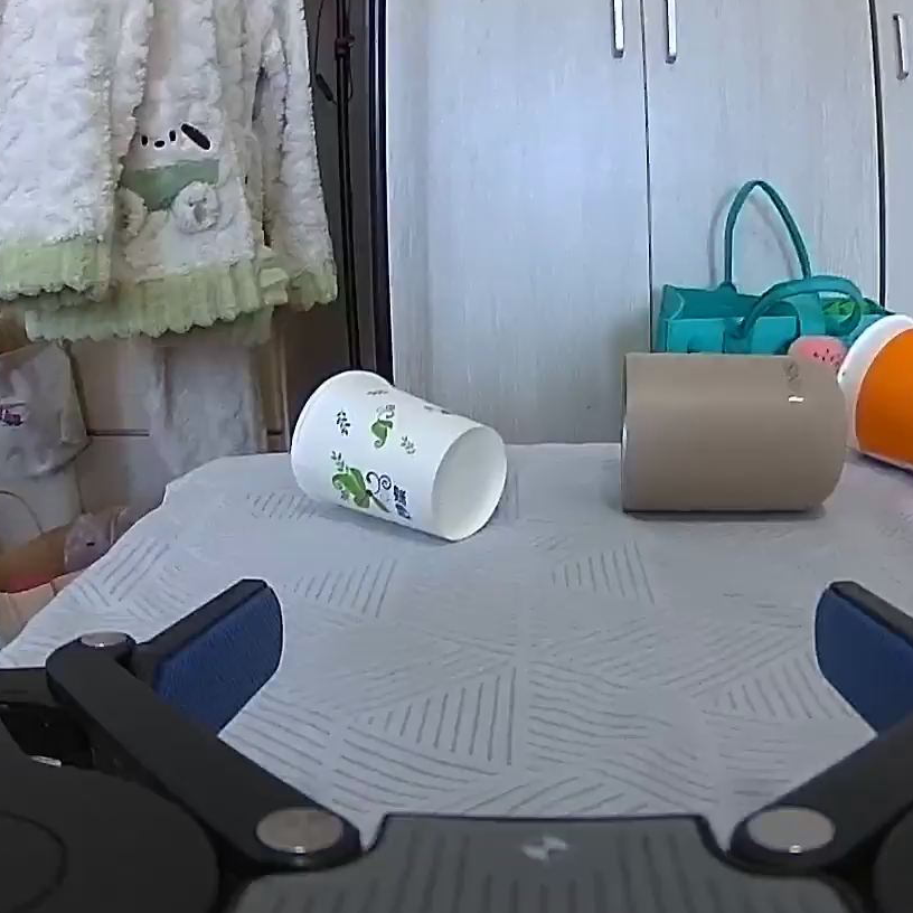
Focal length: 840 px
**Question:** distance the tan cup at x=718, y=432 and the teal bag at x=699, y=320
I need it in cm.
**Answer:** Roughly 57 cm.

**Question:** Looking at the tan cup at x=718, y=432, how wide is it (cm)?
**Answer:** That'd be about 7 cm.

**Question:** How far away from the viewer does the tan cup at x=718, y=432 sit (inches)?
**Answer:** I'd estimate 15 in.

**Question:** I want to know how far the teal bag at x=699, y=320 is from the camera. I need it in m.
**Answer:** Close to 0.93 m.

